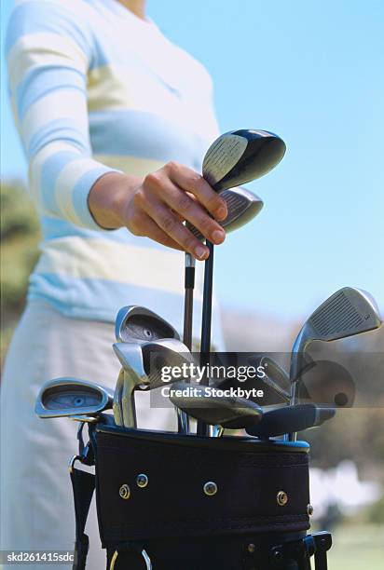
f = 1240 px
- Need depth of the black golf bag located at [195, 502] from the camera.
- 140 cm
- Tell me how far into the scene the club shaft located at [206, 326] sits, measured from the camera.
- 160 cm
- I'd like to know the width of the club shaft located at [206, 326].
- 1 cm
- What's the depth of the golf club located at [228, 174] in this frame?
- 151 cm
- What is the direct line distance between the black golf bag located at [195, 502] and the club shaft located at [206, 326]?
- 28 cm
